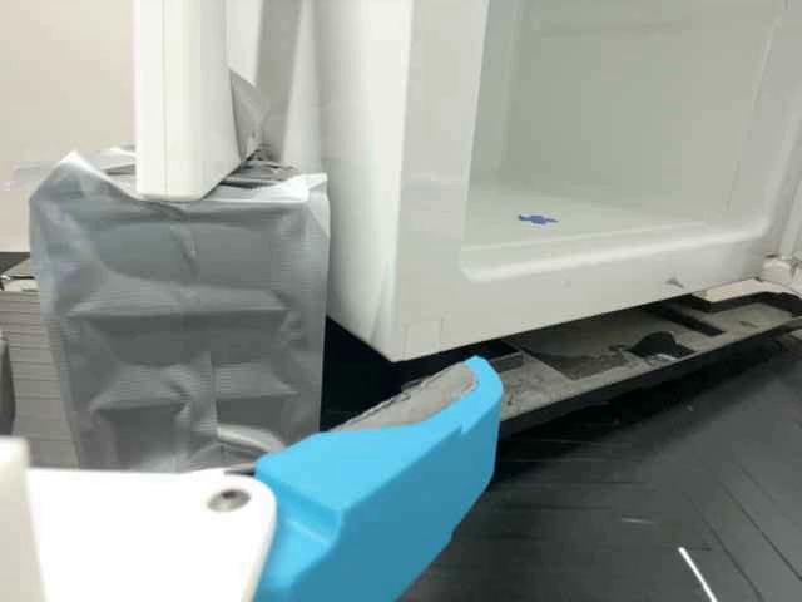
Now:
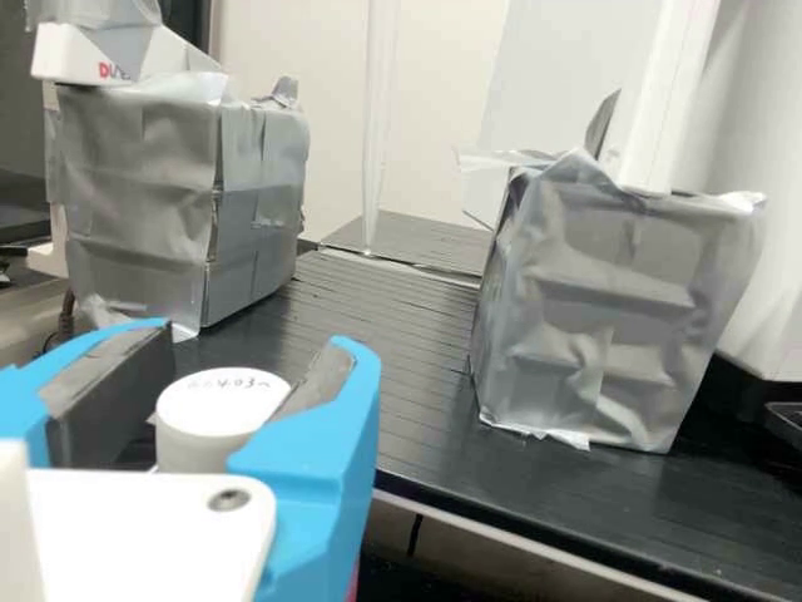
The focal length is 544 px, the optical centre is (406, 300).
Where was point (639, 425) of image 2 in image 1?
[276, 442]
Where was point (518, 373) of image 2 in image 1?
[112, 427]
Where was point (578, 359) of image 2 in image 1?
[179, 393]
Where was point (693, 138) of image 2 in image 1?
[304, 110]
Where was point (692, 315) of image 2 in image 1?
[286, 318]
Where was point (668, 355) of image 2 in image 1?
[279, 364]
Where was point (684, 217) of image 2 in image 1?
[234, 216]
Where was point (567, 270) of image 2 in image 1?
[122, 299]
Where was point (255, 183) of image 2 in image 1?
out of view
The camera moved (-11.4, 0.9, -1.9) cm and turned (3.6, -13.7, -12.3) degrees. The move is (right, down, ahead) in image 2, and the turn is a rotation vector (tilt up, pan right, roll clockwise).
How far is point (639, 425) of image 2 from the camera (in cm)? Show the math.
Same point in image 1: (276, 442)
Lens distortion: small
Without the rotation = (276, 442) rotated by (-3.6, 13.7, 12.3) degrees = (376, 457)
Disparity in x = 376 - 639 = -263 px
Pixels from centre = 376 - 406 = -30 px
Depth = (focal length * move right - pixels from centre * move ahead) / disparity = (544 * (-11.4) - (-30) * (-1.9)) / (-263) = (-6201.6 - 57) / (-263) = -6258.6 / (-263) = 23.8 cm
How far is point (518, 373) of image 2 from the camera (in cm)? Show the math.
Same point in image 1: (112, 427)
Lens distortion: small
Without the rotation = (112, 427) rotated by (-3.6, 13.7, 12.3) degrees = (239, 402)
Disparity in x = 239 - 518 = -279 px
Pixels from centre = 239 - 406 = -167 px
Depth = (focal length * move right - pixels from centre * move ahead) / disparity = (544 * (-11.4) - (-167) * (-1.9)) / (-279) = (-6201.6 - 317.3) / (-279) = -6518.9 / (-279) = 23.4 cm
